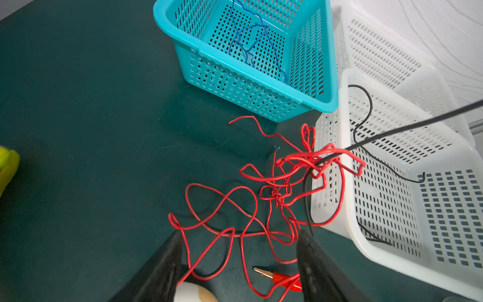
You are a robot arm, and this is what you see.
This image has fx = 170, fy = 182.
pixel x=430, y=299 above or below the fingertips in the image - below
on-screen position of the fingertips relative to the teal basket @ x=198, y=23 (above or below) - below
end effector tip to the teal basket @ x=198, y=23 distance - 0.344 m
